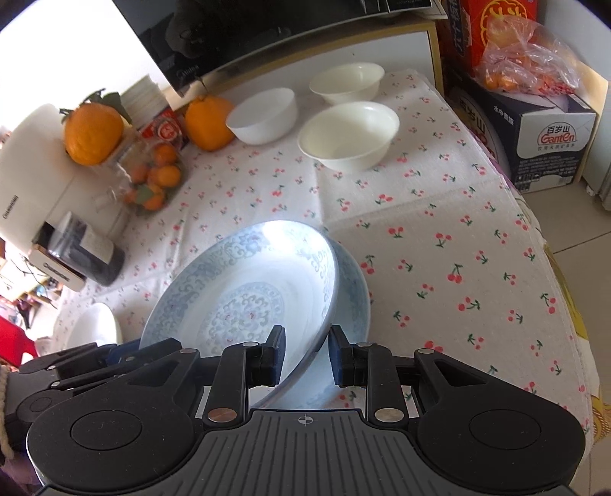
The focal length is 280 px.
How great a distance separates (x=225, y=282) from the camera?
22.6 cm

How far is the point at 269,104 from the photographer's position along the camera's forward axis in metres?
0.404

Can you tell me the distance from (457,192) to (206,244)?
287 mm

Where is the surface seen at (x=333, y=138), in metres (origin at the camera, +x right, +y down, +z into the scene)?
(0.033, -0.156, 0.332)

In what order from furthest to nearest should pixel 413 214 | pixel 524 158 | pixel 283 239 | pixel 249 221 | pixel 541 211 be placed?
pixel 541 211 → pixel 524 158 → pixel 249 221 → pixel 413 214 → pixel 283 239

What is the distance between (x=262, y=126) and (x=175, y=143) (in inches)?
8.07

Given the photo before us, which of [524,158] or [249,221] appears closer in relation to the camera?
[249,221]

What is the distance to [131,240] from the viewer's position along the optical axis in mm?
407

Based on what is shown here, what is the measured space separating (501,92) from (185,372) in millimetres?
672

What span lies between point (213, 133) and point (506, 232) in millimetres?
421

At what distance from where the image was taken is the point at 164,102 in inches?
15.87

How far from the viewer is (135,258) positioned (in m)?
0.377

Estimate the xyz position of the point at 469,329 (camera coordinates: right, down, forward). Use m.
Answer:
(0.122, 0.050, 0.187)

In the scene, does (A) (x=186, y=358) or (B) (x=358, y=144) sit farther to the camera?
(B) (x=358, y=144)

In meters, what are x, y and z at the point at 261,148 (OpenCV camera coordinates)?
(-0.068, -0.170, 0.397)

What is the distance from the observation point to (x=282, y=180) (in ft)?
1.124

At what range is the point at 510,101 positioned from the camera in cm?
38.7

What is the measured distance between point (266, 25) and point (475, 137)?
13.23 inches

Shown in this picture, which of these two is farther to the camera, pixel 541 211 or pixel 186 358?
pixel 541 211

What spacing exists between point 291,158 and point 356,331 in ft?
0.897

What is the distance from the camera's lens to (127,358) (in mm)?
163

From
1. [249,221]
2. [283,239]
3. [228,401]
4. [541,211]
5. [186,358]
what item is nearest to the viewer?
[228,401]

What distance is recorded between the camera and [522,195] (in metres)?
0.538
